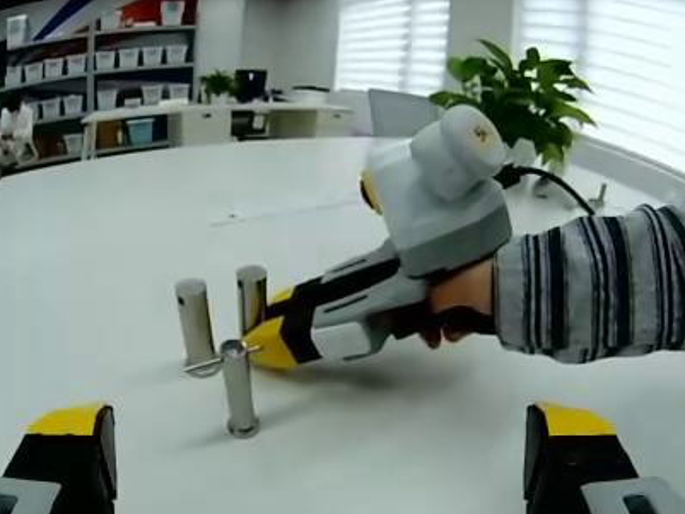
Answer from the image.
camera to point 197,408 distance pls 19.1 centimetres
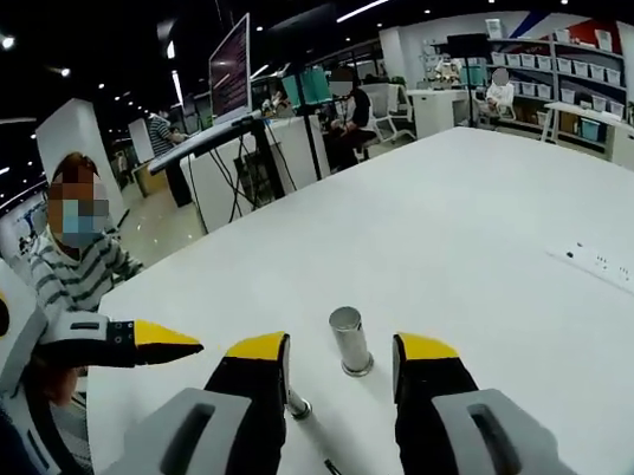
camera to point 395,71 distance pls 452.4 centimetres
